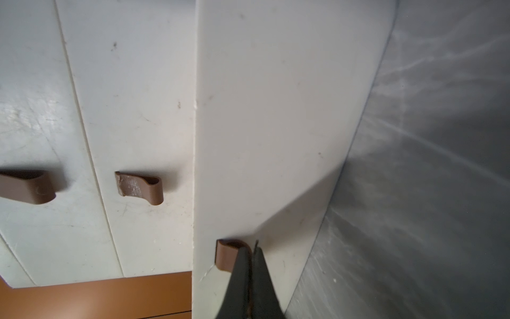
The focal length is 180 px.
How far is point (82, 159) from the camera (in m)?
0.131
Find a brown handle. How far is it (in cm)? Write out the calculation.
Location: (144, 187)
Endpoints: (117, 185), (162, 192)
Span in pixels = sqrt((162 - 117)^2 + (192 - 185)^2) = 46 px
Actual span ≈ 3.7 cm
Distance from the camera = focal length * actual span / span in pixels = 180 * 3.7 / 46 = 14.5 cm
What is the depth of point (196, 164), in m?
0.080
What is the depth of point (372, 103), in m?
0.078
